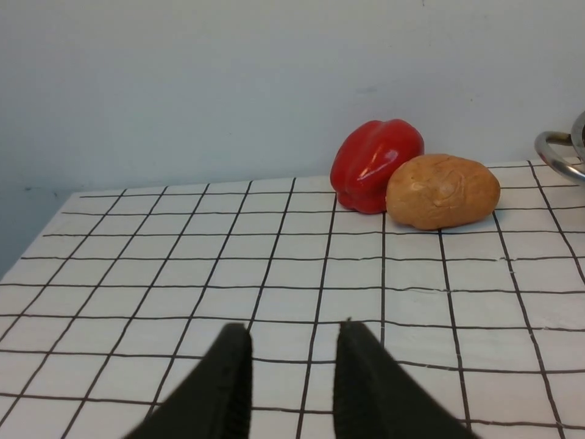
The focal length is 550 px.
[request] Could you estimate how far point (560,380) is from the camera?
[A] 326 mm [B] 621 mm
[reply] [A] 326 mm
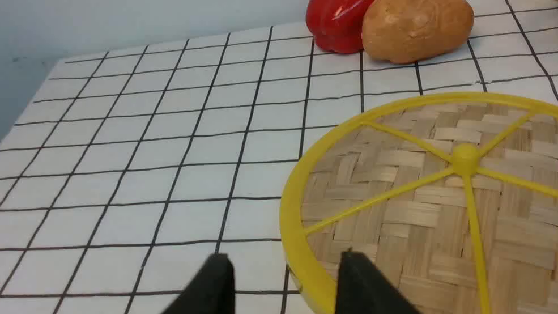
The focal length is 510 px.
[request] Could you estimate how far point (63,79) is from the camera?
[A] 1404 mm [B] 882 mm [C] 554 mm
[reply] [C] 554 mm
